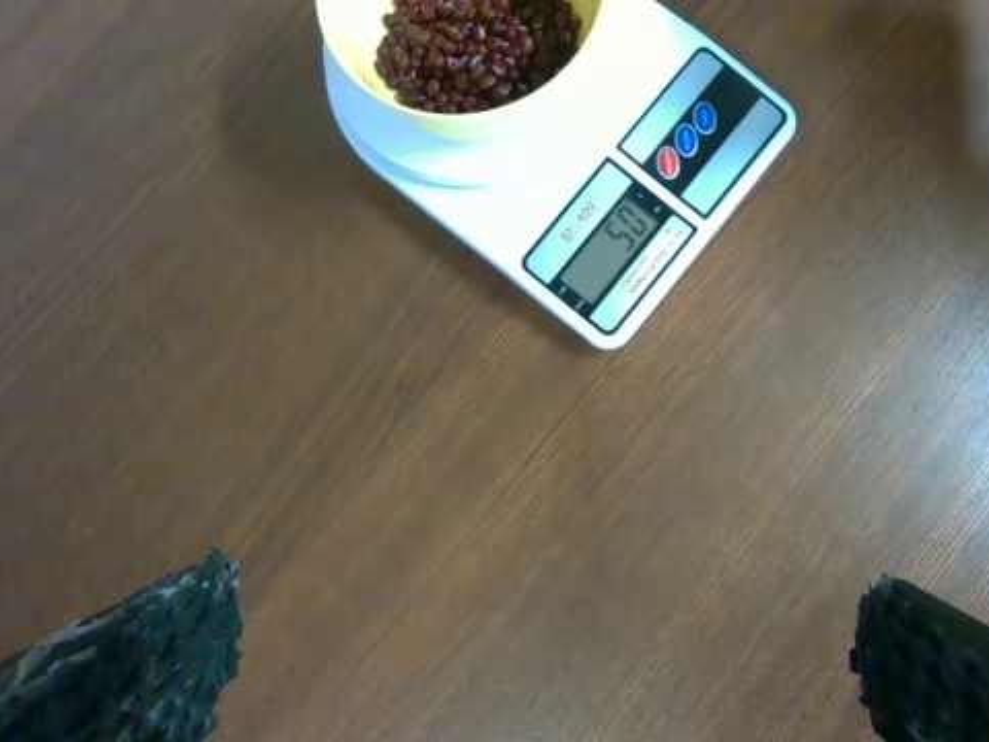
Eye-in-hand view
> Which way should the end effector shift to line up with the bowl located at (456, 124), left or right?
left
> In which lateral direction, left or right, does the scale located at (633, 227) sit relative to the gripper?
right
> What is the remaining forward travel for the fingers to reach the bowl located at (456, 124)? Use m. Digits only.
0.213
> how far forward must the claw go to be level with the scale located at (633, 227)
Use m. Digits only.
0.246
